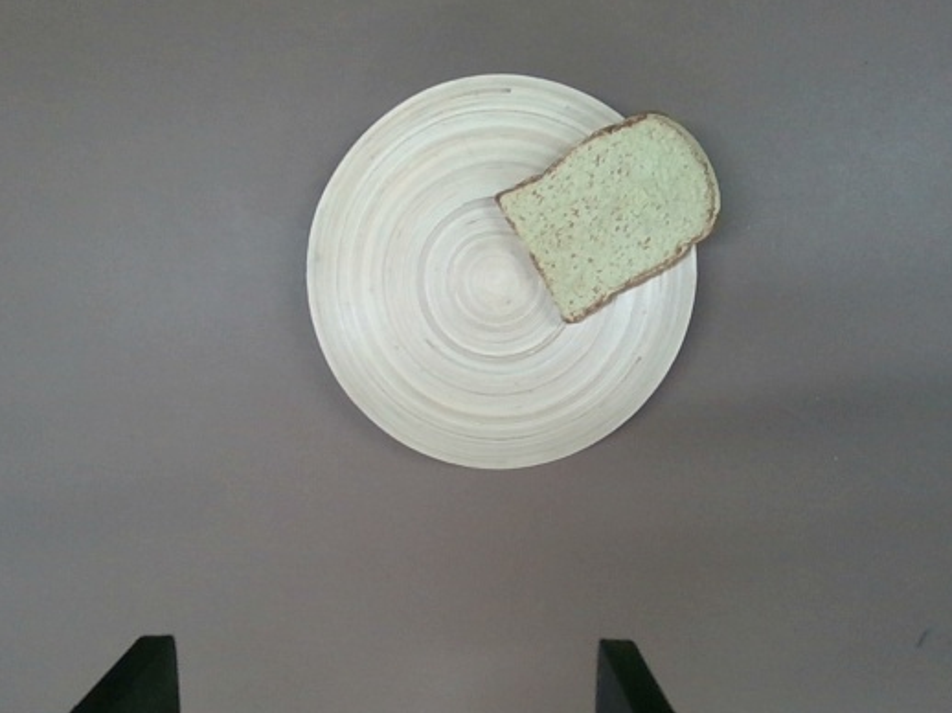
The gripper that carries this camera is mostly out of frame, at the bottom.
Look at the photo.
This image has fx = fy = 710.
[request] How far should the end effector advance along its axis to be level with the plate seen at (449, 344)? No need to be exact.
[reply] 44 centimetres.
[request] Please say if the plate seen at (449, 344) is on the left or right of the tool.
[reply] Right.
